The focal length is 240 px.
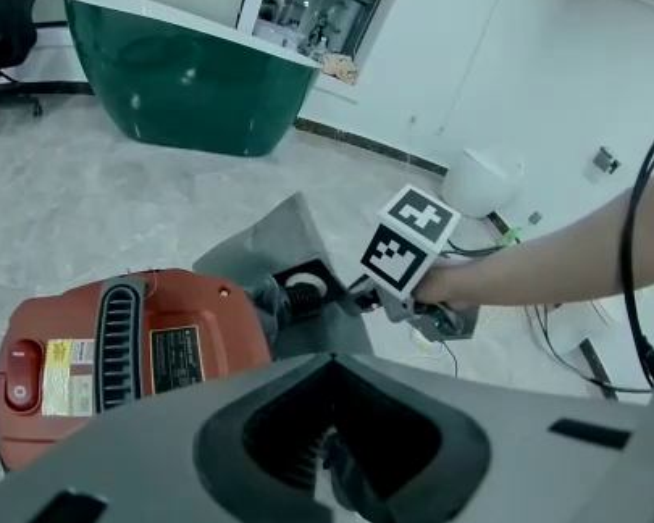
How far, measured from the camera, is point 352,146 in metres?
1.813

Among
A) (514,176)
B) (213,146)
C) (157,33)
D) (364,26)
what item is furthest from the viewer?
(514,176)

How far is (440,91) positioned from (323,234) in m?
1.660

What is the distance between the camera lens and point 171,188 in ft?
2.730

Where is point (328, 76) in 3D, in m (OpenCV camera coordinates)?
(0.013, -1.244, 1.384)

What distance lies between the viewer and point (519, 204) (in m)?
1.761

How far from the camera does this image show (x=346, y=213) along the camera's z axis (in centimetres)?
116.3

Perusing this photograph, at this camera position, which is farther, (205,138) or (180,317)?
(205,138)

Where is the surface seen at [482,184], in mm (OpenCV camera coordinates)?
(1142, -545, 1567)

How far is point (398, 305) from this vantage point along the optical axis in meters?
0.244

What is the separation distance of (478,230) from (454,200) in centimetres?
30.0

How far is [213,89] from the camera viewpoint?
784 mm

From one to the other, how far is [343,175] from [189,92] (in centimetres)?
93.0

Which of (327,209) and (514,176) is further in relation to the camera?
(514,176)

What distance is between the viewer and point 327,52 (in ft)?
4.319

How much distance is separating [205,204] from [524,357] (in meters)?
1.601

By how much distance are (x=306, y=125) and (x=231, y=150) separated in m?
0.786

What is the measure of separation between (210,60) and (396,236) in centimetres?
98.7

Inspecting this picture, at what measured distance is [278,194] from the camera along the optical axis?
1.055 m

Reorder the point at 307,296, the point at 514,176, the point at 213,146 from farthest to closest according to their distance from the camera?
1. the point at 514,176
2. the point at 213,146
3. the point at 307,296

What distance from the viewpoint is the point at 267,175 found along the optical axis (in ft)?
3.668

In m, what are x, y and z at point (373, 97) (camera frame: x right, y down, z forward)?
(0.354, -1.216, 1.572)
